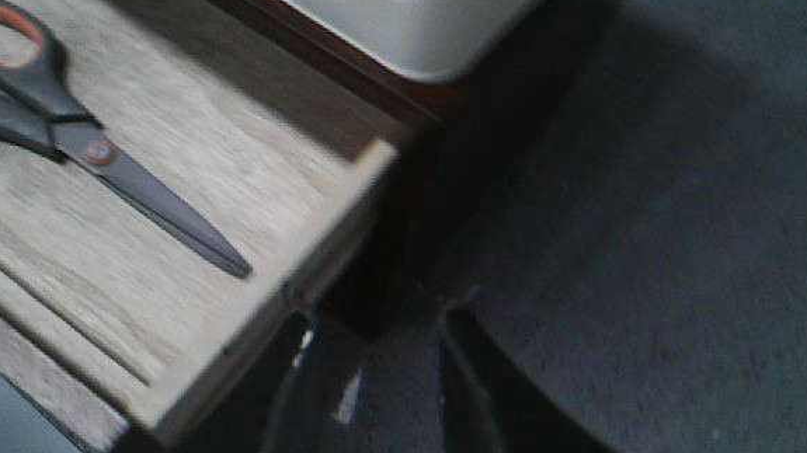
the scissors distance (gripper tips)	228 millimetres.
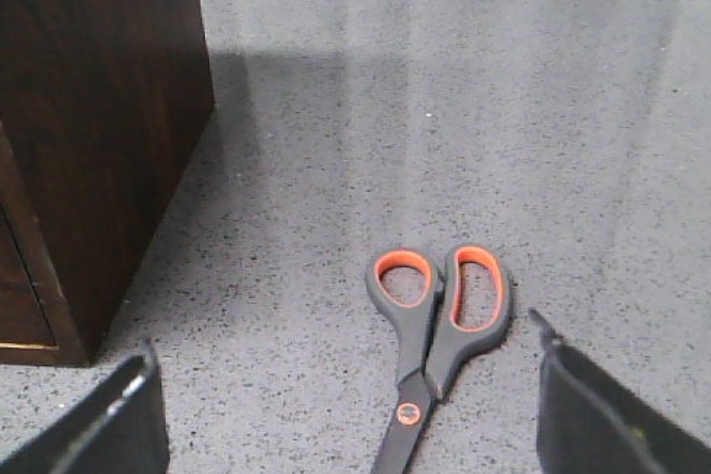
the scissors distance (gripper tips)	231 millimetres.
